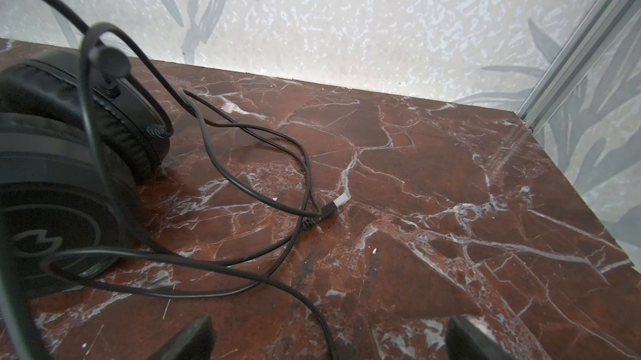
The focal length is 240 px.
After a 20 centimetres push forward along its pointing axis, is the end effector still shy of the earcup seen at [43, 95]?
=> no
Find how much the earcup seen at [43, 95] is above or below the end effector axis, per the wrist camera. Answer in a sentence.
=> Move 7.3 centimetres up.
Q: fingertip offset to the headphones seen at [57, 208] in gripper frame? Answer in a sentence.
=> The fingertips need to go 13.6 centimetres left, 2.6 centimetres up and 4.5 centimetres forward.
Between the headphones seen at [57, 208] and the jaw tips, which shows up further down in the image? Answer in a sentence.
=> The jaw tips are further down in the image.
